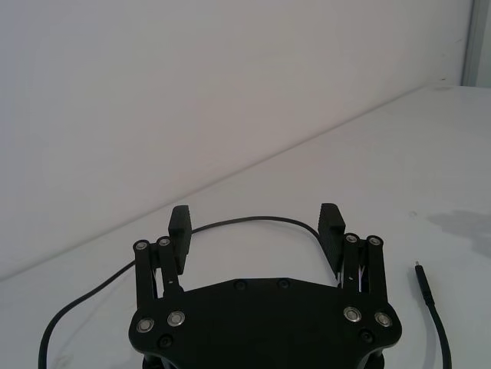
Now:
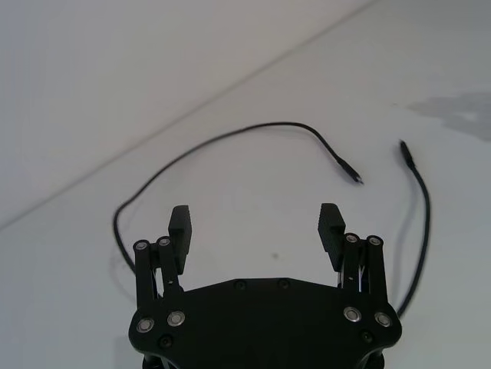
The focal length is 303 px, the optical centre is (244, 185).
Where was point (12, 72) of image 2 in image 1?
[14, 142]
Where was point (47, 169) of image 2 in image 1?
[33, 238]
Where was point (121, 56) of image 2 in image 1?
[128, 132]
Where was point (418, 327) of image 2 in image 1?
out of view
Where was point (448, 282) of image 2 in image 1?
out of view
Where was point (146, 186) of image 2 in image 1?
[126, 270]
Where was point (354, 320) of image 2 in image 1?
on the gripper
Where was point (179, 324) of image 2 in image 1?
on the gripper
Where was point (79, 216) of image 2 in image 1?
[49, 295]
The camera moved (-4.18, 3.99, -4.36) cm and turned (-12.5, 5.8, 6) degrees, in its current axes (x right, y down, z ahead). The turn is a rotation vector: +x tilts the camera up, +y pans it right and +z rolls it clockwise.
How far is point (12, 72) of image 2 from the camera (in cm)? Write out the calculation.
In image 1: (14, 142)
Lens distortion: small
With the camera's turn undone = (14, 142) rotated by (12.5, -5.8, -6) degrees = (-60, 94)
Shift in x = -60 - 12 = -72 px
Pixels from centre = -60 - 244 = -304 px
Depth = (focal length * move right - pixels from centre * move ahead) / shift = (303 * (-4.18) - (-304) * (-4.36)) / (-72) = (-1266.54 - 1325.44) / (-72) = -2591.98 / (-72) = 36.0 cm
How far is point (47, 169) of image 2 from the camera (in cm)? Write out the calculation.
In image 1: (33, 238)
Lens distortion: small
With the camera's turn undone = (33, 238) rotated by (12.5, -5.8, -6) degrees = (-7, 198)
Shift in x = -7 - 47 = -54 px
Pixels from centre = -7 - 244 = -251 px
Depth = (focal length * move right - pixels from centre * move ahead) / shift = (303 * (-4.18) - (-251) * (-4.36)) / (-54) = (-1266.54 - 1094.36) / (-54) = -2360.9 / (-54) = 43.7 cm
